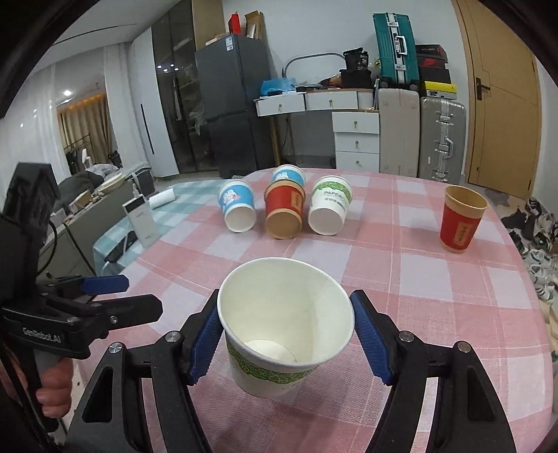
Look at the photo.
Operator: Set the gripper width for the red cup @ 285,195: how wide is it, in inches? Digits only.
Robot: 2
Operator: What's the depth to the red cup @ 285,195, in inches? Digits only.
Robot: 13
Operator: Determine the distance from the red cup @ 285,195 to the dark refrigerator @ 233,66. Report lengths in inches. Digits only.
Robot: 72
